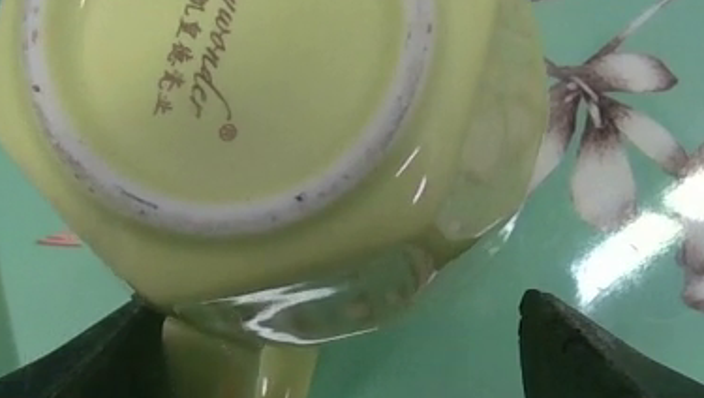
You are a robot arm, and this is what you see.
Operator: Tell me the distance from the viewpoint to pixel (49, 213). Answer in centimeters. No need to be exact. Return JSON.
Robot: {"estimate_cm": 21}
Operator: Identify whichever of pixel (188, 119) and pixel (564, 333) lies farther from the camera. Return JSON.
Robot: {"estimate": "pixel (564, 333)"}
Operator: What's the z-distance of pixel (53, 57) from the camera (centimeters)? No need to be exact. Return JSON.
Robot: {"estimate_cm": 9}
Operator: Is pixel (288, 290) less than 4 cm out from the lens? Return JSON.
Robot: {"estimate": false}
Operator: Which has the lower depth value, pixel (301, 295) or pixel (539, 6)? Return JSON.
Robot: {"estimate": "pixel (301, 295)"}
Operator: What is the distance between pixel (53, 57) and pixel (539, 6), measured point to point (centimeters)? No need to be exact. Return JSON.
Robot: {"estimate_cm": 14}
